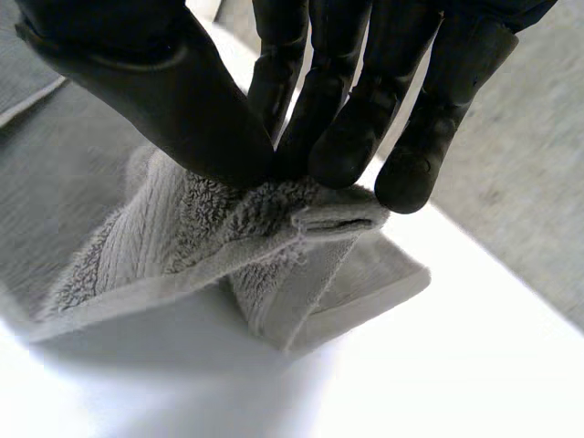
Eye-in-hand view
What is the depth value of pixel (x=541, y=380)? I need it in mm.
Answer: About 387 millimetres.
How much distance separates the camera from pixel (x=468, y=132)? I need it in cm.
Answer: About 58.1 centimetres.
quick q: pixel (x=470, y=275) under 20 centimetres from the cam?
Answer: No.
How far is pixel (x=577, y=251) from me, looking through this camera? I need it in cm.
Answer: About 50.8 centimetres.
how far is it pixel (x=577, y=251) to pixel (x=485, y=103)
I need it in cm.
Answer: About 25.5 centimetres.
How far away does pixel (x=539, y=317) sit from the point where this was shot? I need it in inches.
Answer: About 19.2 inches.
